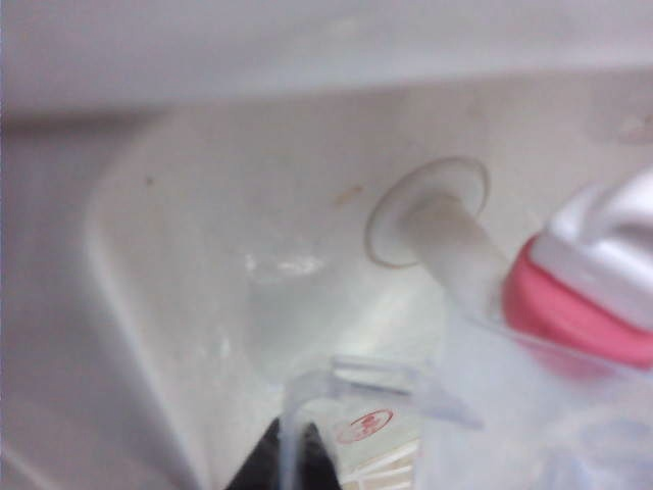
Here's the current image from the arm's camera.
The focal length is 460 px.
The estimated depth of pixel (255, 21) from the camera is 2.9 inches.
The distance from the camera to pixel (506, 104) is 4.0 inches.
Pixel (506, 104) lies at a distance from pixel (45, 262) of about 3.7 inches.
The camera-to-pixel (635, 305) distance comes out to 2.4 inches.
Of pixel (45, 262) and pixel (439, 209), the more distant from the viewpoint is pixel (439, 209).
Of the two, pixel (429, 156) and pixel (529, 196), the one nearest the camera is pixel (429, 156).
